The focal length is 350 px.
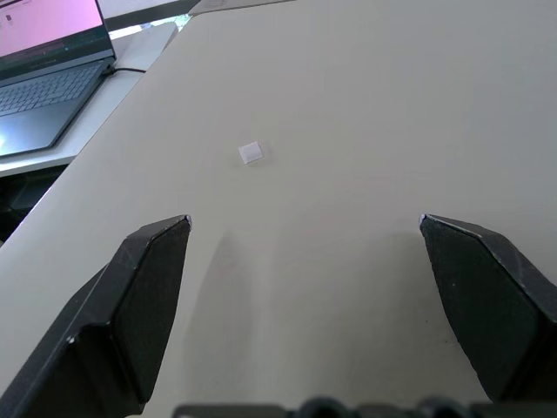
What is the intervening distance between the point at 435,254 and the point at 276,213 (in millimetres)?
62

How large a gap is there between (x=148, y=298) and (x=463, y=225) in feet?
0.251

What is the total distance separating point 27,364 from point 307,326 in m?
0.069

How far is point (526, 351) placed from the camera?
0.203 ft

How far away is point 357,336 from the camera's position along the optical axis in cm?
9.6

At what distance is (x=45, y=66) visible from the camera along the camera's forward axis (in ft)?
1.992

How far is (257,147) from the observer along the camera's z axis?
16.3cm

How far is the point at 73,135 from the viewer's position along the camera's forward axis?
17.55 inches

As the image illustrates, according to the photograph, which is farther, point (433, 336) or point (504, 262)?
point (433, 336)

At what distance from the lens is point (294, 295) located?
11.0cm

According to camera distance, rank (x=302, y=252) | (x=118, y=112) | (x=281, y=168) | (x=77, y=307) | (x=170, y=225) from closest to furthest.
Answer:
(x=77, y=307) < (x=170, y=225) < (x=302, y=252) < (x=281, y=168) < (x=118, y=112)

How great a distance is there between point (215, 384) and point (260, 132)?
4.53 inches

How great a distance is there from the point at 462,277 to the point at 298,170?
0.271ft

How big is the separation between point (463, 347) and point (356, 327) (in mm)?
28

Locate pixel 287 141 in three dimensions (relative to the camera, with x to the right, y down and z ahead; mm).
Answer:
(5, -33, 162)

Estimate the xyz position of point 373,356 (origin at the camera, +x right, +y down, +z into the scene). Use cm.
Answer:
(2.6, 3.9, 9.1)

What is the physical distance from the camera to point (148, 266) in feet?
0.230

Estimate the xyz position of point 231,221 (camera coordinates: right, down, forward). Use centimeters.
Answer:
(-1.8, 0.4, 13.9)

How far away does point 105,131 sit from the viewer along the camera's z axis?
21.0 centimetres

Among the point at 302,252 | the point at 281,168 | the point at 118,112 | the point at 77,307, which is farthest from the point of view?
the point at 118,112

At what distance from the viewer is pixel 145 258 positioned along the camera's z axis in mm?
70

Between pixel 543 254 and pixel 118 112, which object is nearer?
pixel 543 254

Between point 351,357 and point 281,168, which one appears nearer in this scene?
point 351,357
